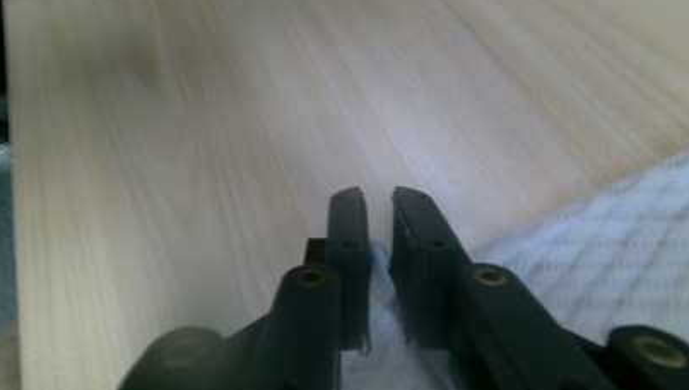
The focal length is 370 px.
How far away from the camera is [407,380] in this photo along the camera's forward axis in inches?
3.30

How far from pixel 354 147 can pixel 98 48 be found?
0.469 feet

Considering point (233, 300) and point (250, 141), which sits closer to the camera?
point (233, 300)

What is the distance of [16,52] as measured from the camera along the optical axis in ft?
0.631

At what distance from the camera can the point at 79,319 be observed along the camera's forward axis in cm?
12.9

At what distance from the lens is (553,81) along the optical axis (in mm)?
121

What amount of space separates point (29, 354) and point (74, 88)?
11.5 cm

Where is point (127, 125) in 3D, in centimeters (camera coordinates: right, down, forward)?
(-9.2, -2.9, 15.6)

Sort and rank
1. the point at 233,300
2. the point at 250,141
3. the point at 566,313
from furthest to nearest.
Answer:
1. the point at 250,141
2. the point at 233,300
3. the point at 566,313

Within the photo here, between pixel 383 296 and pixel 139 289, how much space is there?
0.089 metres

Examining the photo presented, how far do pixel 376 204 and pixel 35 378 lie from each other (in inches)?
5.07

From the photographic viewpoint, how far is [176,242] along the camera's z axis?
13.1cm

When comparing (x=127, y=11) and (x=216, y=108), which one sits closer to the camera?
(x=216, y=108)

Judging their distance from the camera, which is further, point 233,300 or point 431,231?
point 233,300

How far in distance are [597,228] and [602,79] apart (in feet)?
0.165

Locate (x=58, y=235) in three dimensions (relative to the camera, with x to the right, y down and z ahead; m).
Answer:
(-0.111, 0.016, 0.144)

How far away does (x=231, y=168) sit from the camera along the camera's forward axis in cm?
13.7

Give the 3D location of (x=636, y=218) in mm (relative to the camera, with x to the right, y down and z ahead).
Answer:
(73, 6, 93)

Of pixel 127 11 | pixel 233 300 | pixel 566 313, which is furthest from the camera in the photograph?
pixel 127 11

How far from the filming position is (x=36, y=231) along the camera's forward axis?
0.147 meters

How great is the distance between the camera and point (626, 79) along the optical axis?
115 millimetres

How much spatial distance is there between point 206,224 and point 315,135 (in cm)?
5.0

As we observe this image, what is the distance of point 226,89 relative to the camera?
0.493 ft
